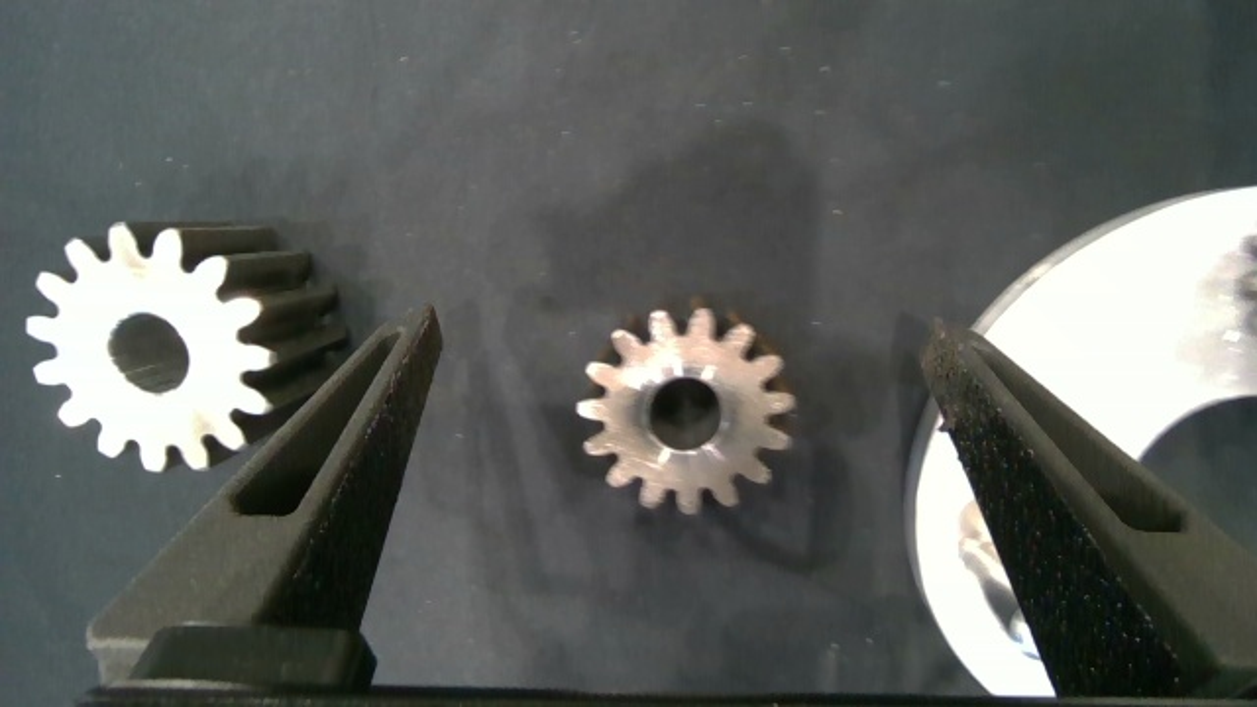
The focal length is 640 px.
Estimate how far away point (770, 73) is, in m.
0.137
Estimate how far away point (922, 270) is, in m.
0.143
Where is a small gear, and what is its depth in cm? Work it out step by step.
Location: (682, 372)
Opposite edges: (671, 490), (704, 308)
Size in the image = sqrt((704 - 671)**2 + (490 - 308)**2) = 185 px
Real size ~ 3.8 cm
Distance = focal length * real size / size in the image = 640 * 3.8 / 185 = 13.1 cm
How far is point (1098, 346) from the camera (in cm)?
14.1
